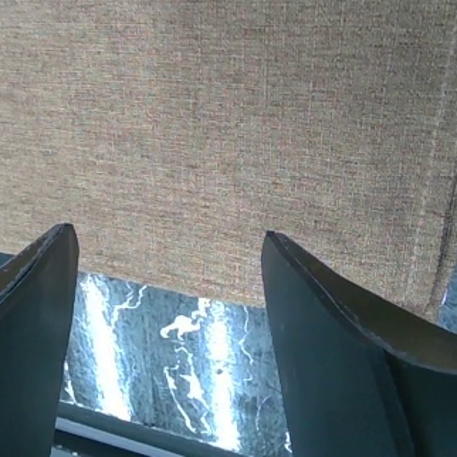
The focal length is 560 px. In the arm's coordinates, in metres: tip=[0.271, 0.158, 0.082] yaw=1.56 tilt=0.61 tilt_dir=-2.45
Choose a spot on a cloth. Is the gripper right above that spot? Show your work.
Cloth: pixel (179, 40)
Spot straight below the gripper: (244, 149)
Gap right in the image ~ -0.025 m
Gap up in the image ~ 0.040 m
Image right, in the arm's axes = (cos(yaw), sin(yaw)) = (cos(1.56), sin(1.56)) = (0.011, 1.000)
Image up, in the arm's axes = (-sin(yaw), cos(yaw)) = (-1.000, 0.011)
Move = gap right * image right + gap up * image up = -0.025 * (0.011, 1.000) + 0.040 * (-1.000, 0.011) = (-0.040, -0.025) m
Goal = tip + move = (0.271, 0.158) + (-0.040, -0.025) = (0.231, 0.133) m
Distance to move = sqrt((-0.040)**2 + (-0.025)**2) = 0.047 m
Lined up (within 0.02 m)? 0.047 >= 0.02, so no
